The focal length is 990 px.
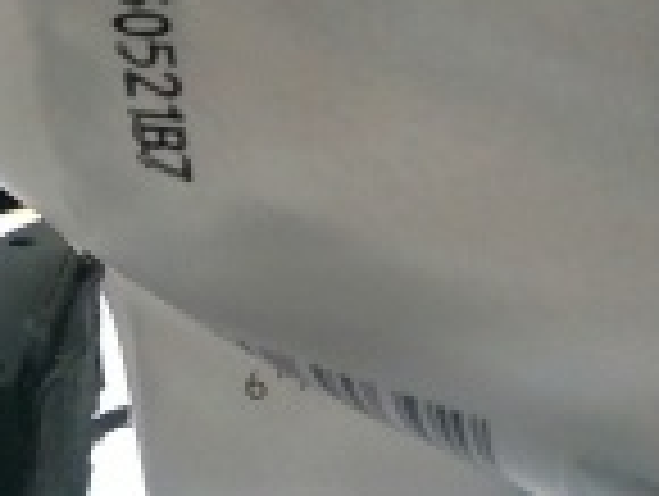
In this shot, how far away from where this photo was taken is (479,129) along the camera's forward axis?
0.203ft

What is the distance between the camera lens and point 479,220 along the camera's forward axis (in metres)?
0.064

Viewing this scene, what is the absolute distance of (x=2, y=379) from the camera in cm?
7.6

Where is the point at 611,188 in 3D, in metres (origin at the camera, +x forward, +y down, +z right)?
(0.059, -0.003, 0.016)

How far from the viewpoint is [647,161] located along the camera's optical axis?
0.058 metres

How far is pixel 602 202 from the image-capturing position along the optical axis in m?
0.060

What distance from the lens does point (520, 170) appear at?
0.202 feet

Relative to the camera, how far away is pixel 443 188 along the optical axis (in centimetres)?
6.4

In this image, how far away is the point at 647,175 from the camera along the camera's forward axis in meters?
0.058

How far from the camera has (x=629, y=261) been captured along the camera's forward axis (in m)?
0.061
